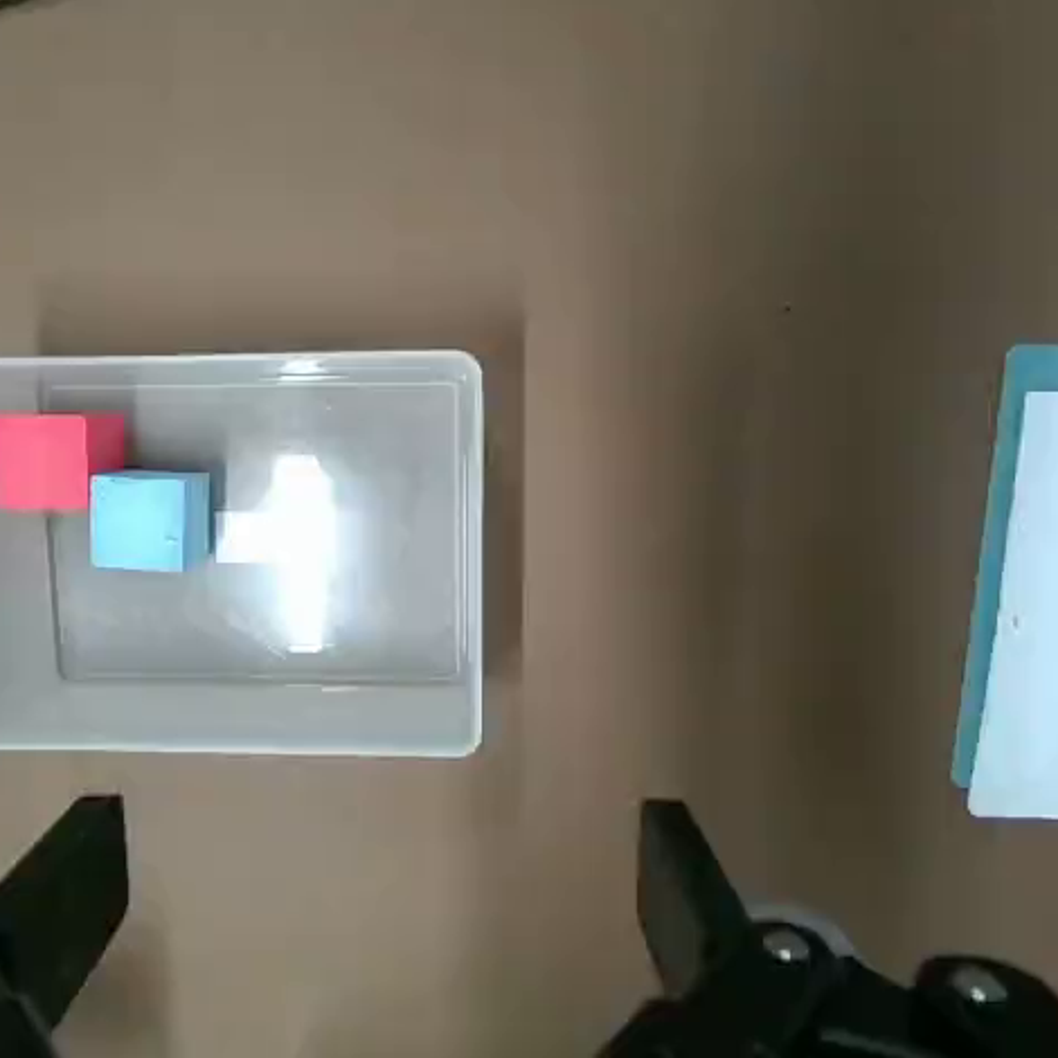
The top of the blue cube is 6 cm above the table.
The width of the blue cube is 7 cm.
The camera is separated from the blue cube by 56 cm.
